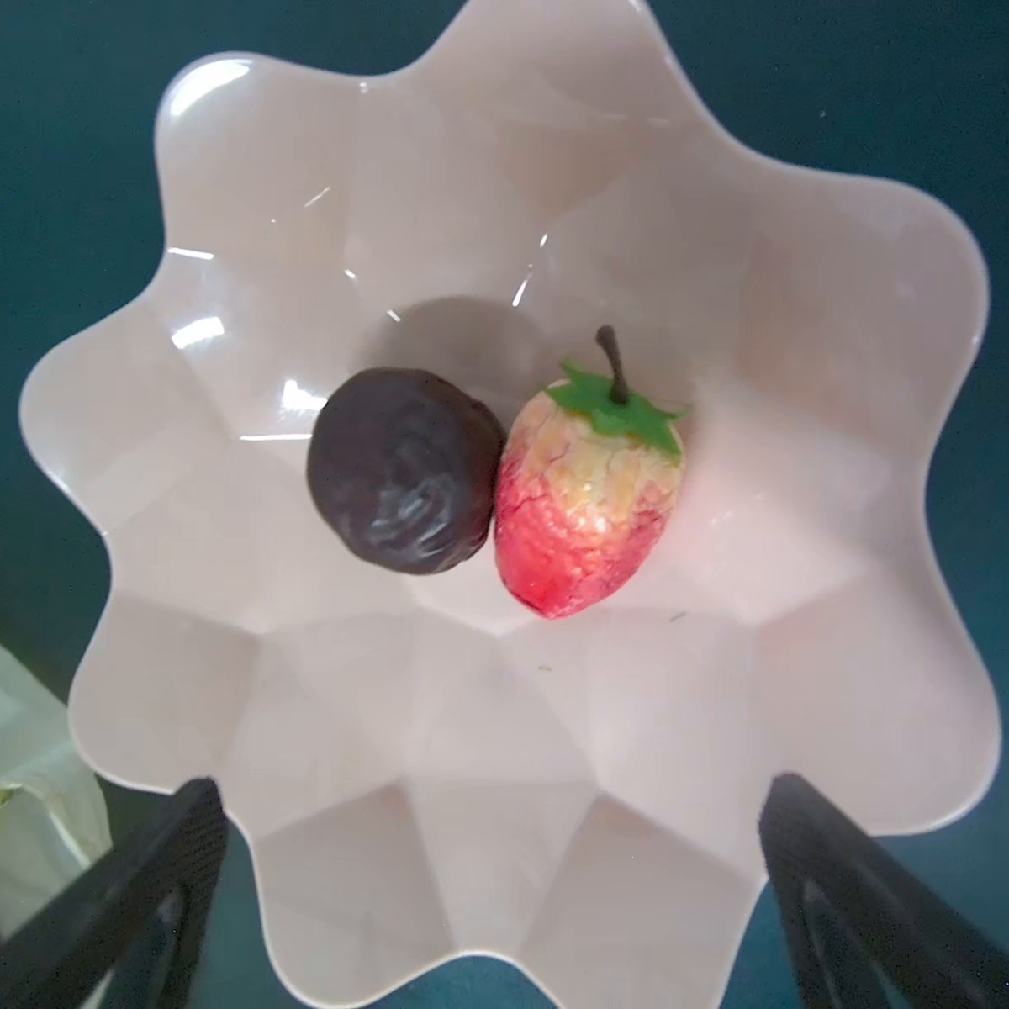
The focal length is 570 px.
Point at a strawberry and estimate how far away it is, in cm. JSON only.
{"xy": [584, 507], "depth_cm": 14.4}
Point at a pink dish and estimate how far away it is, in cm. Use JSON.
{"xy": [533, 785], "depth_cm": 17.8}
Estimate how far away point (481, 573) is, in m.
0.195
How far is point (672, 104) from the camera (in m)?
0.130
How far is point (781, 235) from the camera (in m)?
0.130
